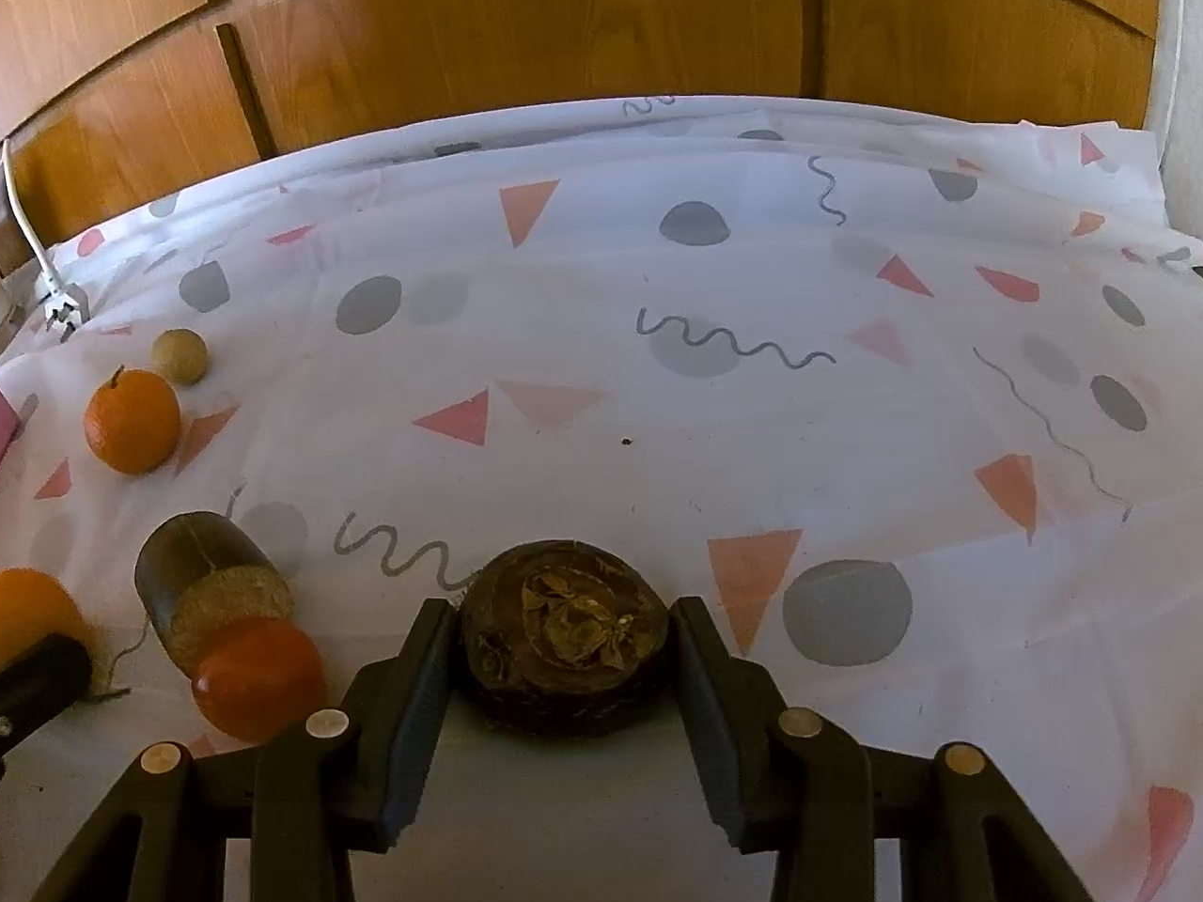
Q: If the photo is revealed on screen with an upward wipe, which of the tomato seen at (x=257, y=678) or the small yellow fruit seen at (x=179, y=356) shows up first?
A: the tomato
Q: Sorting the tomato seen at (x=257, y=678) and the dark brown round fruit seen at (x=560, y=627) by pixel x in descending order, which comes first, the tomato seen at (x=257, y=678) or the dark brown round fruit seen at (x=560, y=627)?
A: the dark brown round fruit
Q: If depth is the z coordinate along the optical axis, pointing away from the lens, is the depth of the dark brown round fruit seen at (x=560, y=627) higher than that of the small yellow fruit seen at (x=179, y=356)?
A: no
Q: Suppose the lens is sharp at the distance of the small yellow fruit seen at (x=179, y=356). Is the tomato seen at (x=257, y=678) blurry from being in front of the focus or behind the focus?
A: in front of the focus
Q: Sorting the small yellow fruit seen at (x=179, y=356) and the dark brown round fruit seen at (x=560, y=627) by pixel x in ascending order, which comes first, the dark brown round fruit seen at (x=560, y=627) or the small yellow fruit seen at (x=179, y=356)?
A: the small yellow fruit
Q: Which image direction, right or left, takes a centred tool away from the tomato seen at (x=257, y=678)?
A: right
